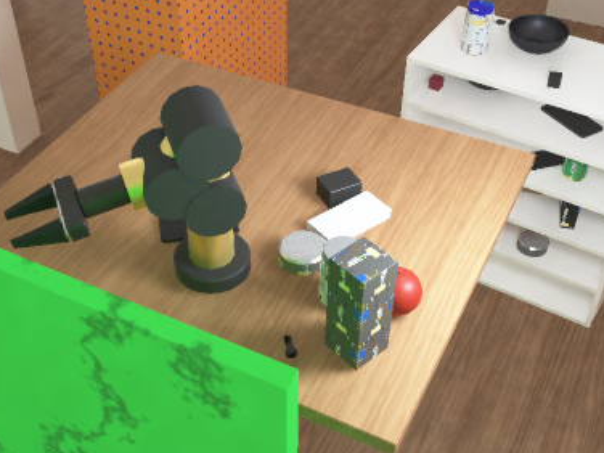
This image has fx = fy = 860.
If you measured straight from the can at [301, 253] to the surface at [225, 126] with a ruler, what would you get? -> 1.1 feet or so.
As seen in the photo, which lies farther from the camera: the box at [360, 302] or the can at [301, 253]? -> It's the can.
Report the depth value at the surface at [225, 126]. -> That's 4.1 feet.
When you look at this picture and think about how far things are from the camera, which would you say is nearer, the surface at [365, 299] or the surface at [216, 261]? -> The surface at [365, 299].
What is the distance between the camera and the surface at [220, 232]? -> I'd say 4.5 feet.
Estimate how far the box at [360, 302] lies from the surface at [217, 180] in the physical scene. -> Looks like 1.0 feet.
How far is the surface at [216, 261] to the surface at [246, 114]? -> approx 1.7 feet
